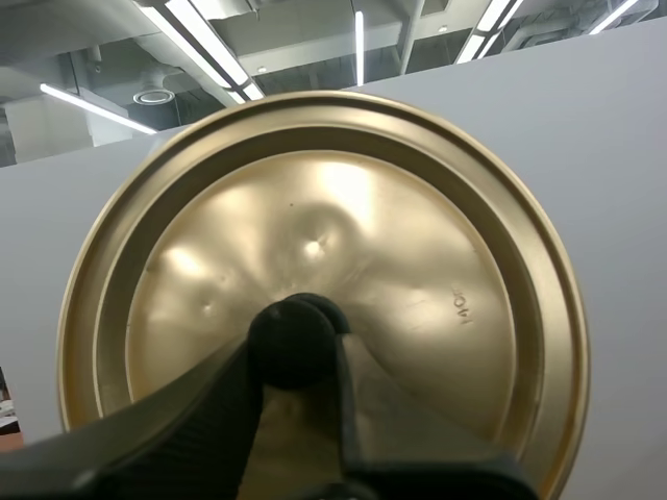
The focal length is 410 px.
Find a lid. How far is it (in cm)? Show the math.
Pixel: (350, 198)
Endpoints: (87, 242), (583, 315)
Size in pixels = sqrt((583 - 87)^2 + (315 - 242)^2) = 501 px
Actual size: about 17.7 cm
Depth = focal length * actual size / size in pixels = 410 * 17.7 / 501 = 14.5 cm
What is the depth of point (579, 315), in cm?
13.2
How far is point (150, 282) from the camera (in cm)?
15.6
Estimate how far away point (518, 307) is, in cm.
13.9
